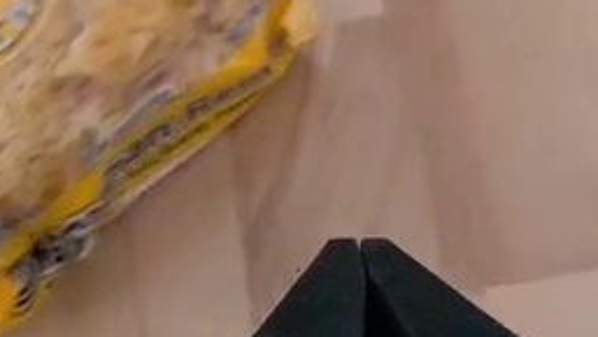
Estimate the distance that separates the spot at pixel column 47, row 42 and the spot at pixel column 210, row 140. Answer in m.
0.049 metres

Compute the norm of the vector from the spot at pixel column 87, row 142 to the spot at pixel column 331, row 196. Answer in m.
0.061 metres

Work out which of the spot at pixel column 210, row 140 and the spot at pixel column 47, row 42 is closer to the camera.
the spot at pixel column 47, row 42

